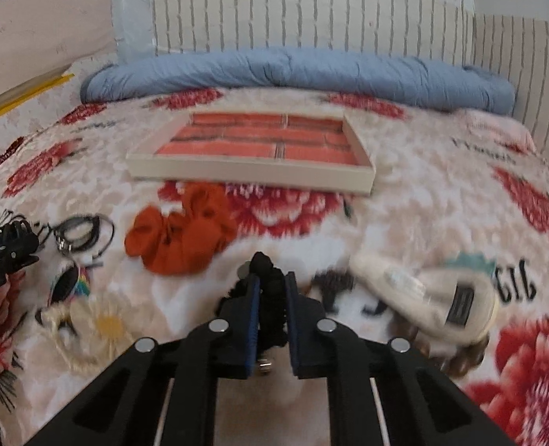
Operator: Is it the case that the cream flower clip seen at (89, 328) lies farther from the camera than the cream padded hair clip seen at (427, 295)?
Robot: no
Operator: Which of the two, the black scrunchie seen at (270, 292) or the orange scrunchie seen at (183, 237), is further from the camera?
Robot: the orange scrunchie
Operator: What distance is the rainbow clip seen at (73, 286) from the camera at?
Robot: about 15.1 centimeters
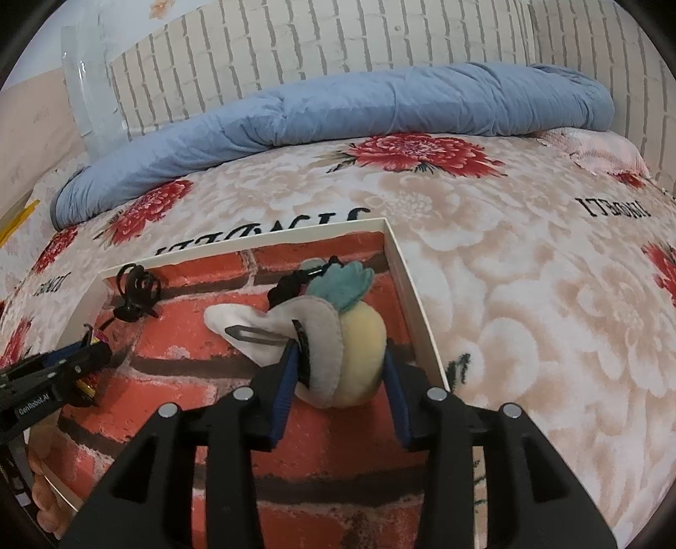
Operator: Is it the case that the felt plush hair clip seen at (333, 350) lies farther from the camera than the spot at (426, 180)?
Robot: no
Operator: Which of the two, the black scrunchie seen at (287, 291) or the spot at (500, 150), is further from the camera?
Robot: the spot at (500, 150)
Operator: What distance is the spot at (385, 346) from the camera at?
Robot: about 10.7 centimeters
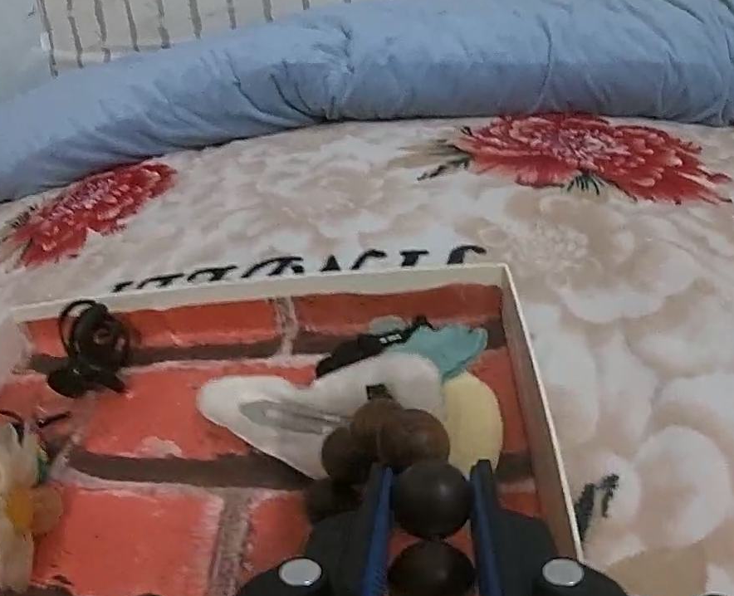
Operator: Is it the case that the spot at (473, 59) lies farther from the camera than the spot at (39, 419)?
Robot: yes
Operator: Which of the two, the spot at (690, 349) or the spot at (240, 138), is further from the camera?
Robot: the spot at (240, 138)
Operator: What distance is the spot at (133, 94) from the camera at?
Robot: about 63.8 centimeters
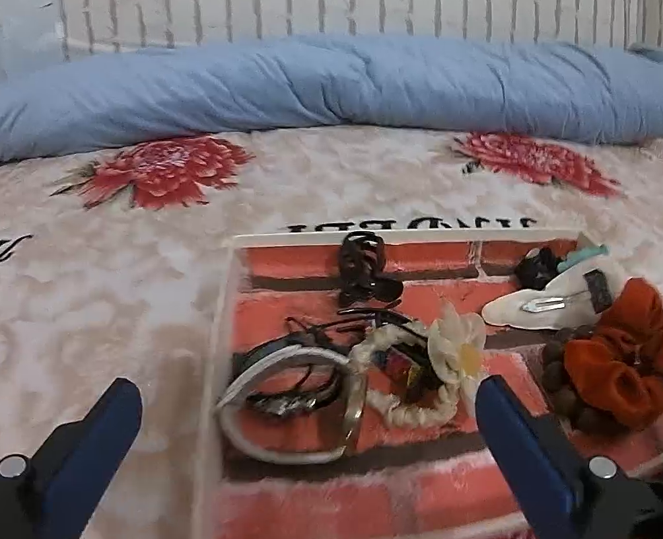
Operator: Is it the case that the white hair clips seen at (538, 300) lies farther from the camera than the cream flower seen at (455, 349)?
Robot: yes
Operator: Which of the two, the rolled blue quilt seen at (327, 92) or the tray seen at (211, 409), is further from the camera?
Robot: the rolled blue quilt
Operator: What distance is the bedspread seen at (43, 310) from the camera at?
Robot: about 28.3 centimeters
